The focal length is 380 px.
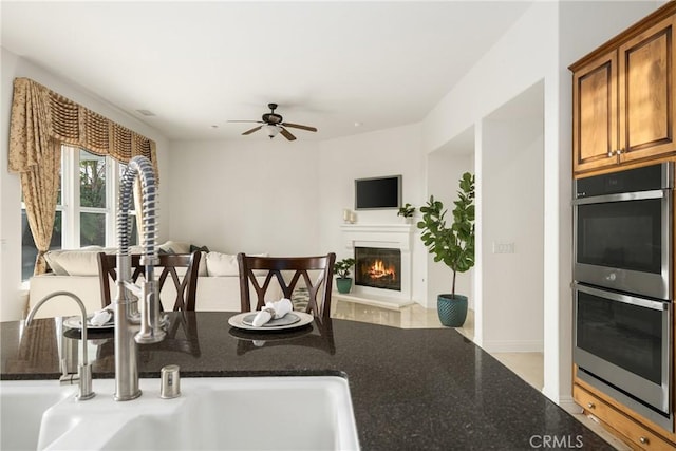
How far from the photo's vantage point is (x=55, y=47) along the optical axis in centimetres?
337

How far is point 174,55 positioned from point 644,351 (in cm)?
404

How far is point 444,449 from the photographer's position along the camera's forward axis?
1.84 feet

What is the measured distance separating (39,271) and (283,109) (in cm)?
326

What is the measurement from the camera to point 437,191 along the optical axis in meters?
5.51

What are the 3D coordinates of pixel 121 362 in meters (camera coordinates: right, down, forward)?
(-0.41, 0.26, 0.73)

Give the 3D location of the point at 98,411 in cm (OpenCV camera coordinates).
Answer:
(-45, 35, 72)

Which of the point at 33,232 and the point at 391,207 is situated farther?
the point at 391,207

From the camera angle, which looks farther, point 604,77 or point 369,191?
point 369,191

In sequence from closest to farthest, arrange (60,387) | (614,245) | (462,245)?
(60,387), (614,245), (462,245)

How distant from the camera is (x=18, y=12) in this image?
2809 millimetres

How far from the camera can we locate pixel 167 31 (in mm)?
3066

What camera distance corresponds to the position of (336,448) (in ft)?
2.48

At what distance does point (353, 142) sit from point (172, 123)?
2893 mm

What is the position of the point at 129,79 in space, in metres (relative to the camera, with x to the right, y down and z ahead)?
(-2.23, -1.55, 4.11)

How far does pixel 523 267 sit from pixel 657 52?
2.18 metres

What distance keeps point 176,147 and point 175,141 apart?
115 mm

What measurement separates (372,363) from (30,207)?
4.18 metres

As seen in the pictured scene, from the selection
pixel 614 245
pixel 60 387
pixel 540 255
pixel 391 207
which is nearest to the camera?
pixel 60 387

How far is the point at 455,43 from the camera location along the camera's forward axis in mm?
3332

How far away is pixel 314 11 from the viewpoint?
2.80 m

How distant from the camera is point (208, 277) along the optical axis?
11.7ft
